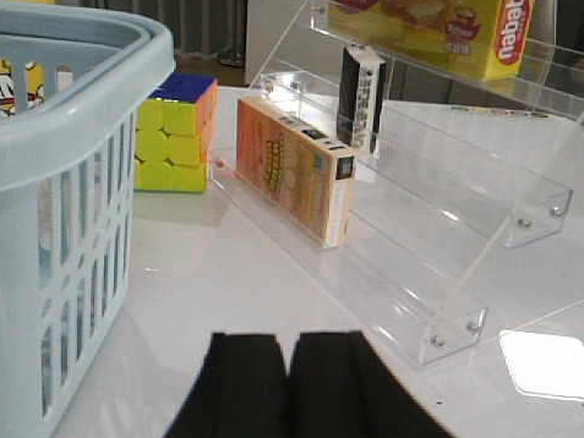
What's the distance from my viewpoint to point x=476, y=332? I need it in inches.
About 15.8 inches.

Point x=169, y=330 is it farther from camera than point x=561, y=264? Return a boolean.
False

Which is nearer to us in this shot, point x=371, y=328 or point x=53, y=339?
Point x=53, y=339.

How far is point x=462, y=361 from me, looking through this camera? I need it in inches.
About 15.4 inches.

